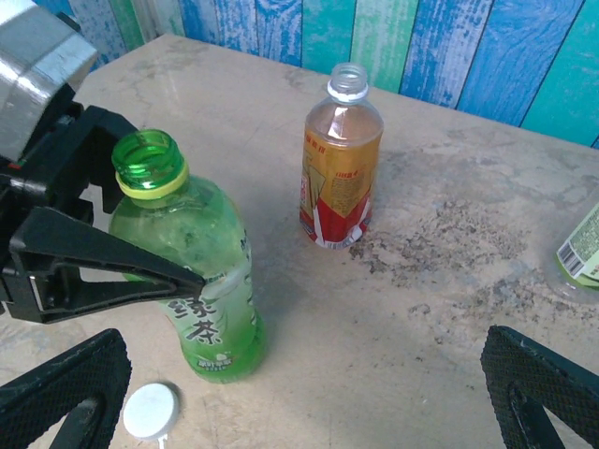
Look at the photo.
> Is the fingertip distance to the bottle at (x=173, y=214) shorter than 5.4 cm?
no
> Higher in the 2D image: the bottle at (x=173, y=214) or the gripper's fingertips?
the bottle at (x=173, y=214)
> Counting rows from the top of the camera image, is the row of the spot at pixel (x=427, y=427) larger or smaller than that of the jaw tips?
larger
